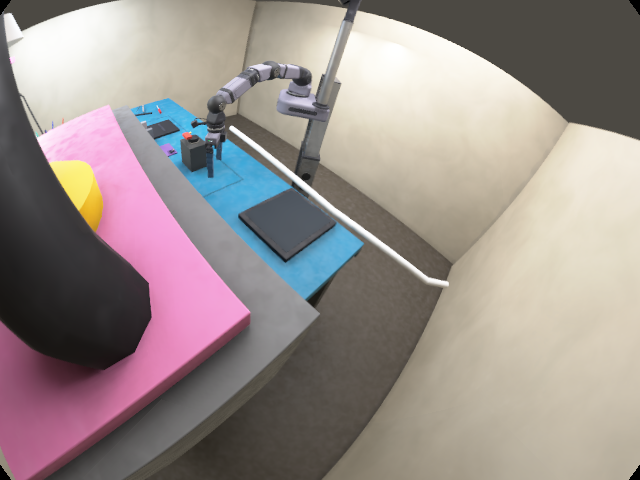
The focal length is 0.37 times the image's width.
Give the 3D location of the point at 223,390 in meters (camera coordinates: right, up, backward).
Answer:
(-0.082, -0.128, -0.160)

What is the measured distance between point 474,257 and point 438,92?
1.449 m

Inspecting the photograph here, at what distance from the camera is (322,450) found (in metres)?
0.952

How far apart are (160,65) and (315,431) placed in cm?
368.0

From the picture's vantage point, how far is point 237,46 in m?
2.319

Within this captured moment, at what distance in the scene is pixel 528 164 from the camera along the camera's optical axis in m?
1.330

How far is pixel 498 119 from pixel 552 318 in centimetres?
164.6

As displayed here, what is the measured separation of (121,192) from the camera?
221 mm

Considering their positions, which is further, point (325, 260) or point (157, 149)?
point (325, 260)

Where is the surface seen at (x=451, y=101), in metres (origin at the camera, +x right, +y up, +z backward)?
(1.106, 1.165, -1.528)

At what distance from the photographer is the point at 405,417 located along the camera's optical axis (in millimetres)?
864

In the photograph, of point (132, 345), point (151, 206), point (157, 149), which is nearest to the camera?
point (132, 345)

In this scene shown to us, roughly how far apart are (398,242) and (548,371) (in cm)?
190.5

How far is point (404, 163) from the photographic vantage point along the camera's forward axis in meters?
2.118

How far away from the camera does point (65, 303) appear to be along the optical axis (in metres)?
0.073

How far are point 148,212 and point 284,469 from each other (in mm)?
1410

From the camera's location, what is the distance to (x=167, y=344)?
5.71 inches

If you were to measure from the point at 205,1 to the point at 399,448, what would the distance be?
4090 mm

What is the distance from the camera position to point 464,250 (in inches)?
82.82

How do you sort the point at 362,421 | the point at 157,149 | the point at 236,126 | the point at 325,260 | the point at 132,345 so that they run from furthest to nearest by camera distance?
the point at 236,126, the point at 362,421, the point at 325,260, the point at 157,149, the point at 132,345

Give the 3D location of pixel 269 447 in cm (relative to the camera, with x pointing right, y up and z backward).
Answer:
(-27.3, -112.0, -90.4)

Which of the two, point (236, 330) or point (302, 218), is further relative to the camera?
point (302, 218)

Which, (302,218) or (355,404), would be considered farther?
(355,404)
